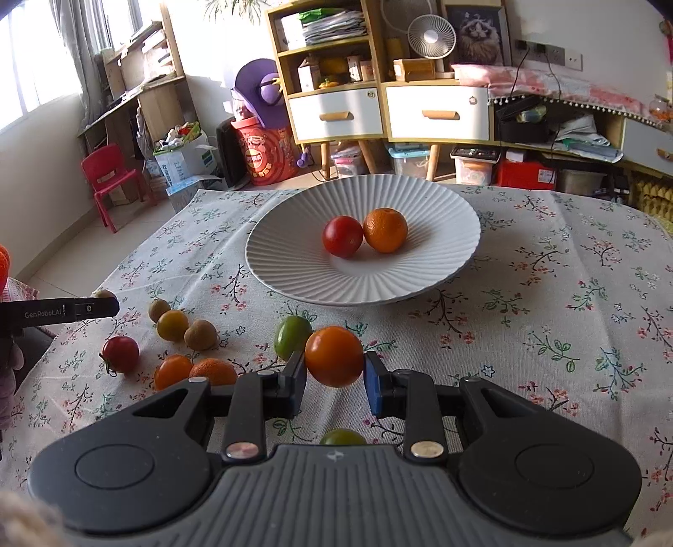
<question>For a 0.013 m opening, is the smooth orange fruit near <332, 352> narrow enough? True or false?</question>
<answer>false</answer>
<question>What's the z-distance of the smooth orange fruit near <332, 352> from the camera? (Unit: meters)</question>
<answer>0.130</answer>
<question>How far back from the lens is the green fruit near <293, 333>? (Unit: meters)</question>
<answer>0.214</answer>
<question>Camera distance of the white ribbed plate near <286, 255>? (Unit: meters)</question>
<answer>0.279</answer>
